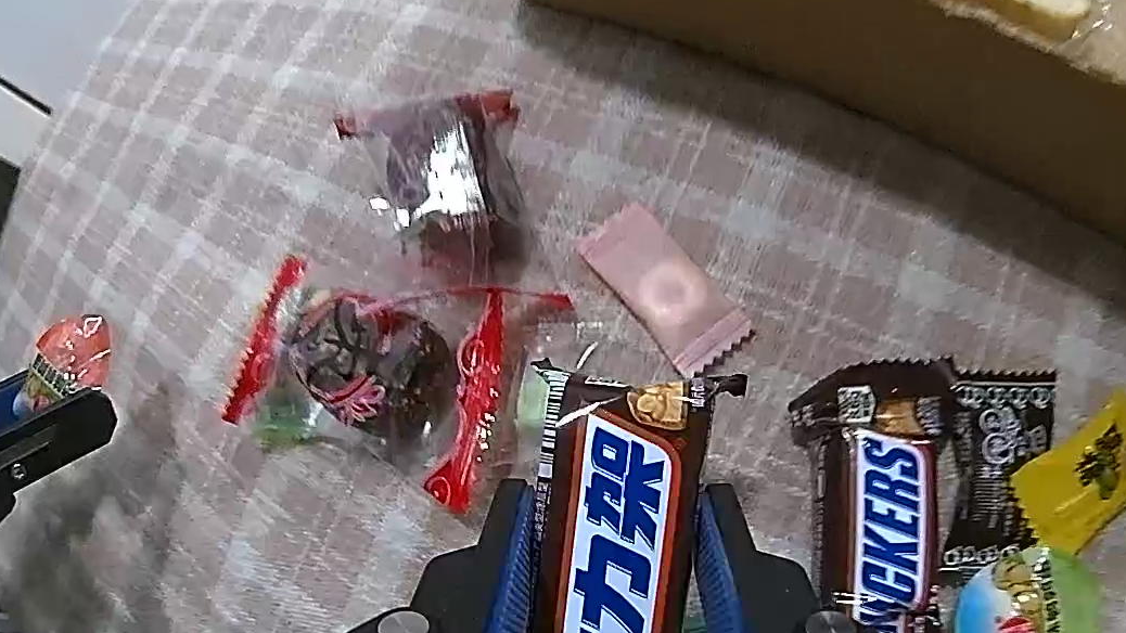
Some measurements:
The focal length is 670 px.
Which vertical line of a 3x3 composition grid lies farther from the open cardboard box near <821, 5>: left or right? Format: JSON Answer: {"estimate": "left"}
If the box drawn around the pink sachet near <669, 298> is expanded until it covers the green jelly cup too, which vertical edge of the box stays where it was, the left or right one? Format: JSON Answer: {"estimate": "left"}
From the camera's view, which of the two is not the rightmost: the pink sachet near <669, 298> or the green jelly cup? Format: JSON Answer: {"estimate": "the pink sachet"}
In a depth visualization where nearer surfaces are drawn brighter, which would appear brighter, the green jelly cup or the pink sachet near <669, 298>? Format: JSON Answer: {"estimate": "the green jelly cup"}
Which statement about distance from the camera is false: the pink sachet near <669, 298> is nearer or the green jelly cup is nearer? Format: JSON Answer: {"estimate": "the pink sachet is nearer"}
